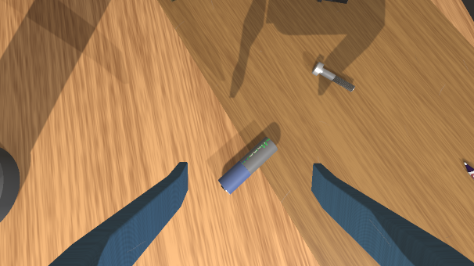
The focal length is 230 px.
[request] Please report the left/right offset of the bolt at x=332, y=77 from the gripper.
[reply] Right by 3.8 in
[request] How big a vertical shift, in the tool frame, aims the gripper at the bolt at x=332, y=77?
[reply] Up by 2.6 in
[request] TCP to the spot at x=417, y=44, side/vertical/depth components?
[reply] Right by 8.5 in, up by 4.1 in, forward by 5.8 in
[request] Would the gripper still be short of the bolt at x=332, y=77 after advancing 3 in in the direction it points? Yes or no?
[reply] Yes
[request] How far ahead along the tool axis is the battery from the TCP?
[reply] 2.3 in
